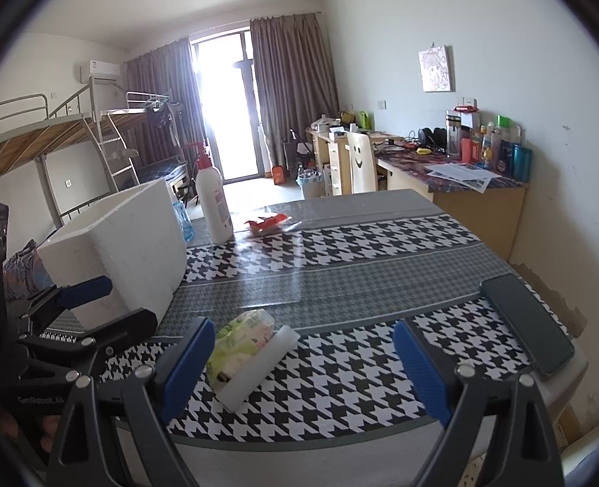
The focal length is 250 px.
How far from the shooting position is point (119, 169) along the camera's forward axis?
1.646m

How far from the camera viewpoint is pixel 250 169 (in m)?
3.830

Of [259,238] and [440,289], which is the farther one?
[259,238]

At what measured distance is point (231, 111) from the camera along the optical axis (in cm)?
335.4

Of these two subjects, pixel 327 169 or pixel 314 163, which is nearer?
pixel 327 169

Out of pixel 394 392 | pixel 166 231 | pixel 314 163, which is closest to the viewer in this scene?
pixel 394 392

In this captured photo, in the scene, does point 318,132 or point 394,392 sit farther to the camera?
point 318,132

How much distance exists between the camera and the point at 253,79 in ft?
10.277

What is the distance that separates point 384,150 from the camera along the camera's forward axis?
42.24 inches

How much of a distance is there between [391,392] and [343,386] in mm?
43

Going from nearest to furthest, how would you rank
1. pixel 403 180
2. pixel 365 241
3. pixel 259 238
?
1. pixel 365 241
2. pixel 259 238
3. pixel 403 180

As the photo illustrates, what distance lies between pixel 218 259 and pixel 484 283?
412 mm

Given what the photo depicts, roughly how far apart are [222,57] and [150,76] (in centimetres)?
119.9

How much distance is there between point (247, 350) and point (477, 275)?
31.5cm

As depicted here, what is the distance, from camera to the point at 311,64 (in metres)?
2.972

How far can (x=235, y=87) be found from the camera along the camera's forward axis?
3.175 m

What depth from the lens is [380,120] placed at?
2.029 meters

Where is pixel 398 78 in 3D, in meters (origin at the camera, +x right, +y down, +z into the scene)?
(0.761, -1.300, 1.476)

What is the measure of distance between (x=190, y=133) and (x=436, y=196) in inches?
145.34

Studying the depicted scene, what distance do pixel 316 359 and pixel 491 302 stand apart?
0.222m

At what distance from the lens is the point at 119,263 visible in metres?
0.216

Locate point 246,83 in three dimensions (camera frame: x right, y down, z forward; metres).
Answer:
(-0.827, -2.505, 3.150)

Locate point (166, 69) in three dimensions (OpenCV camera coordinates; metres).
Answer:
(-2.093, -2.757, 2.676)
